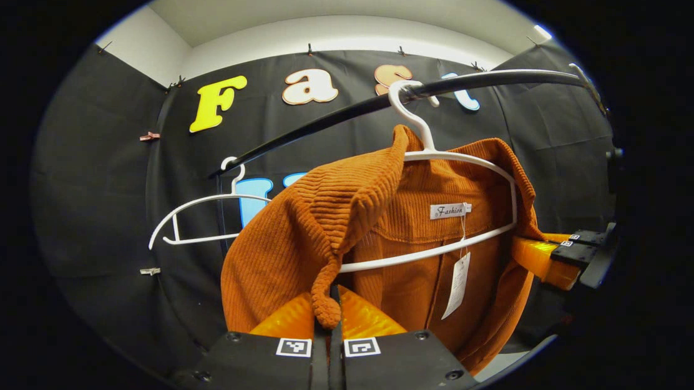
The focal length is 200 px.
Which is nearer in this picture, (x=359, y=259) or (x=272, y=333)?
(x=272, y=333)

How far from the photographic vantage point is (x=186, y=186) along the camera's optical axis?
645 mm

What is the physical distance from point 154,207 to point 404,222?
980mm

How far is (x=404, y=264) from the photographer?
18.1 cm

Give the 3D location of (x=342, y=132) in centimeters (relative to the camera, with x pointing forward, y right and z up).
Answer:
(75.2, -1.4, 27.9)

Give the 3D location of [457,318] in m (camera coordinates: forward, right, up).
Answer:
(0.197, 0.163, -0.195)

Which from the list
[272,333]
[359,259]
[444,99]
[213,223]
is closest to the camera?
[272,333]

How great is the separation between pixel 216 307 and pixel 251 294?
34.12 inches

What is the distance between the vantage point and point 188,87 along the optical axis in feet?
2.244

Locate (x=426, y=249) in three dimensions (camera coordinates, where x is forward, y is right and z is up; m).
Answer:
(0.184, 0.082, -0.061)

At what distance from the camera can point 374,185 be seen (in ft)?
0.338

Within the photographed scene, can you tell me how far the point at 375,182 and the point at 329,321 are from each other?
0.279 ft

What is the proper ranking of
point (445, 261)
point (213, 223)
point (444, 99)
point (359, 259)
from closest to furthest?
point (359, 259), point (445, 261), point (213, 223), point (444, 99)

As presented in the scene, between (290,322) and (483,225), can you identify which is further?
(483,225)

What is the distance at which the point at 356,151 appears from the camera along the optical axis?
2.461ft

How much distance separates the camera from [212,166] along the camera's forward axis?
26.58 inches

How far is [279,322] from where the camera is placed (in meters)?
0.078

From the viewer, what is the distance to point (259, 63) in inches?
29.99

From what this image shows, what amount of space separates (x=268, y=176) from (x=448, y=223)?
2.160 ft

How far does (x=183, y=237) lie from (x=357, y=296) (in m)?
0.873

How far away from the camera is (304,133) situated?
0.261 m

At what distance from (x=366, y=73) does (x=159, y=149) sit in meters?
1.112

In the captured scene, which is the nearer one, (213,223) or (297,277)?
(297,277)
